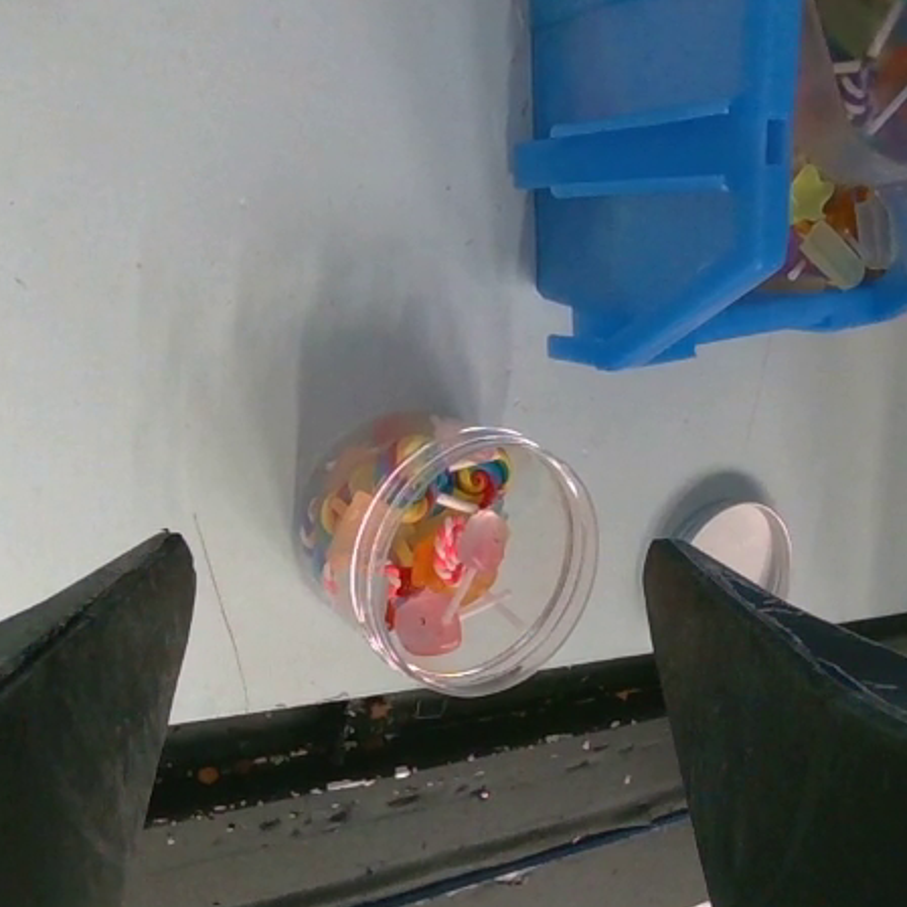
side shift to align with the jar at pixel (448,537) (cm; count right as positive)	1
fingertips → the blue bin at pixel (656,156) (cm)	15
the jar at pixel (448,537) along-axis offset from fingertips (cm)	8
